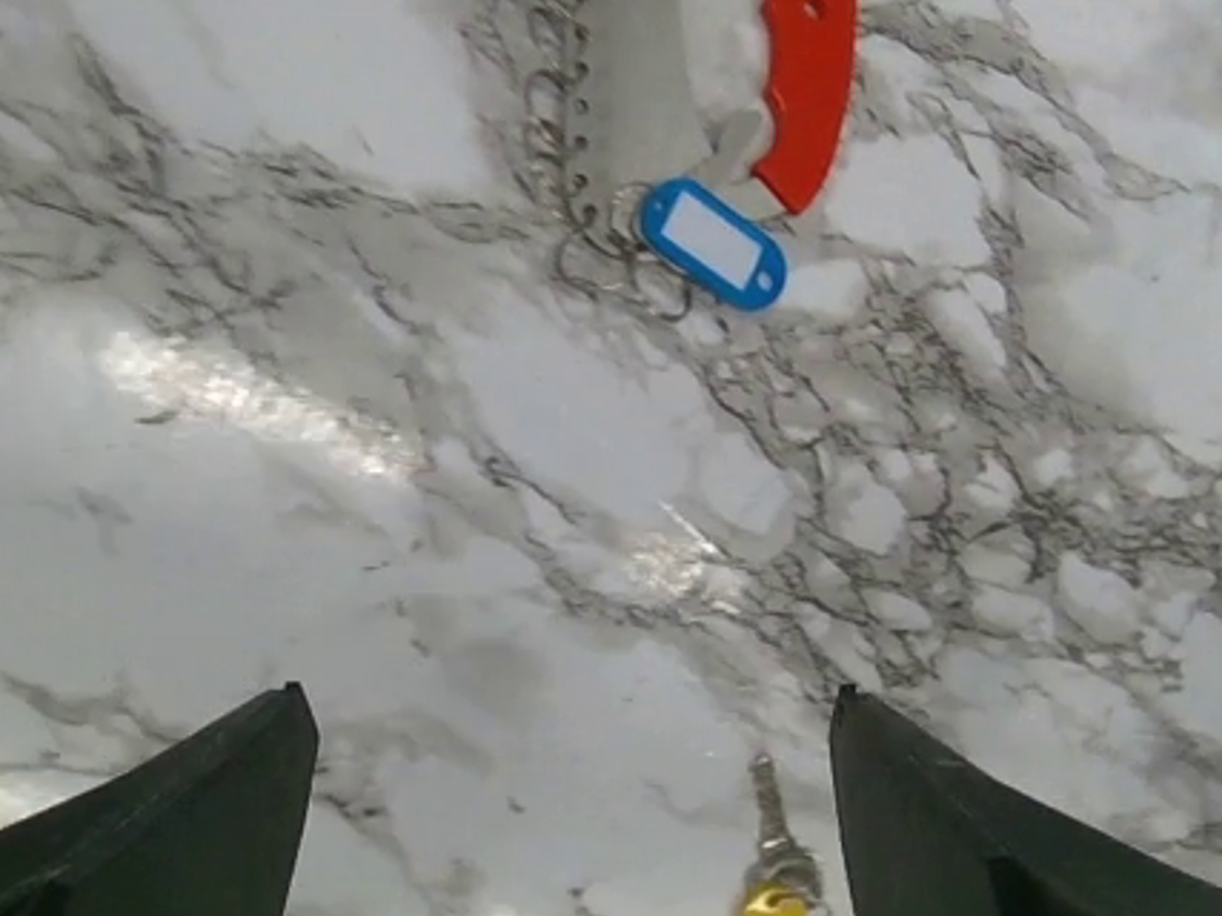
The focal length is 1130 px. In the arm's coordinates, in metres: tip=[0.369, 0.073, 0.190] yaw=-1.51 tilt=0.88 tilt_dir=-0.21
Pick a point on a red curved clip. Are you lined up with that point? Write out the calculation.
Red curved clip: at (811, 1)
Where the gripper would land, going straight down: (405, 629)
Offset right in the image ≈ 0.118 m
Offset up in the image ≈ 0.182 m
Image right, in the arm's axes = (cos(yaw), sin(yaw)) = (cos(-1.51), sin(-1.51)) = (0.061, -0.998)
Image up, in the arm's axes = (-sin(yaw), cos(yaw)) = (0.998, 0.061)
Move = offset right * image right + offset up * image up = 0.118 * (0.061, -0.998) + 0.182 * (0.998, 0.061) = (0.189, -0.107) m
Goal = tip + move = (0.369, 0.073) + (0.189, -0.107) = (0.558, -0.034) m
Length of the move = sqrt(0.189^2 + (-0.107)^2) = 0.217 m
Lined up (within 0.02 m)? 0.217 >= 0.02, so no
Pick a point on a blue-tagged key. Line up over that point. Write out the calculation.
Blue-tagged key: at (696, 230)
Where the gripper would land, going straight down: (405, 629)
Offset right in the image ≈ 0.081 m
Offset up in the image ≈ 0.111 m
Image right, in the arm's axes = (cos(yaw), sin(yaw)) = (cos(-1.51), sin(-1.51)) = (0.061, -0.998)
Image up, in the arm's axes = (-sin(yaw), cos(yaw)) = (0.998, 0.061)
Move = offset right * image right + offset up * image up = 0.081 * (0.061, -0.998) + 0.111 * (0.998, 0.061) = (0.116, -0.074) m
Goal = tip + move = (0.369, 0.073) + (0.116, -0.074) = (0.485, -0.001) m
Length of the move = sqrt(0.116^2 + (-0.074)^2) = 0.138 m
Already lined up (within 0.02 m)? 0.138 >= 0.02, so no
